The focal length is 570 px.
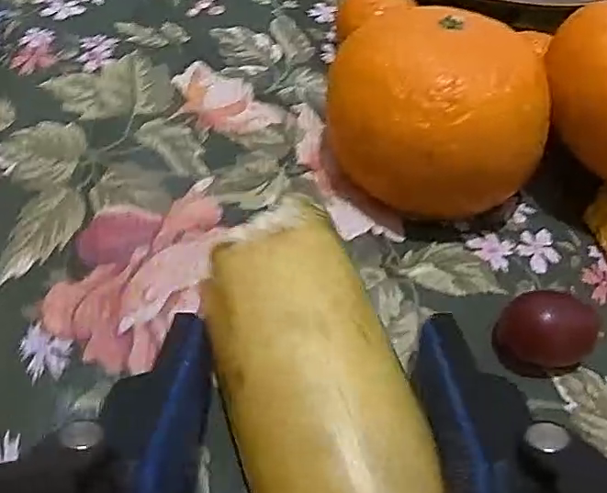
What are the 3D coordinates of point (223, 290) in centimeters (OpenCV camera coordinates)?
(-1.6, 0.9, 11.4)

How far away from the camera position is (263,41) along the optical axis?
0.197 m

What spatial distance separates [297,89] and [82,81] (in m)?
0.072

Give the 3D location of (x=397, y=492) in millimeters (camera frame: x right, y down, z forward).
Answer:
(15, 42, 87)

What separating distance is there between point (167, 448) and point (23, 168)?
0.102m

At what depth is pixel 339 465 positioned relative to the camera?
3.57 inches

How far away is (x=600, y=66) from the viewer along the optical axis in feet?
0.436

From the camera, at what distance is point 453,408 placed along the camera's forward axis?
3.59 inches

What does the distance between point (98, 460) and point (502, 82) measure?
123 millimetres

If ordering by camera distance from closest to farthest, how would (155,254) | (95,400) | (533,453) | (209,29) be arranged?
(533,453) → (95,400) → (155,254) → (209,29)

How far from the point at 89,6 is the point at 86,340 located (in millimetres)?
139

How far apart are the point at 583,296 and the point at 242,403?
0.101m

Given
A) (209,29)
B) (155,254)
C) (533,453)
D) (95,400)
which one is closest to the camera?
(533,453)

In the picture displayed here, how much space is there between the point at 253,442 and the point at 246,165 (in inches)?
3.39

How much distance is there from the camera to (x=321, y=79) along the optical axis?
0.191m

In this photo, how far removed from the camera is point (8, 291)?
5.11 inches

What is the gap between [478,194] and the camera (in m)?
0.144

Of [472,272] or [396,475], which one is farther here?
[472,272]

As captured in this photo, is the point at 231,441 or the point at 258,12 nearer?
the point at 231,441

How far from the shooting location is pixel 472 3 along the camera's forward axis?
211 mm

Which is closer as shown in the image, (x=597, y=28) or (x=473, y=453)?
(x=473, y=453)

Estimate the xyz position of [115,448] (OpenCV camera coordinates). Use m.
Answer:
(-0.028, 0.031, 0.079)

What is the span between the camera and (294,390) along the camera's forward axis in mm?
99
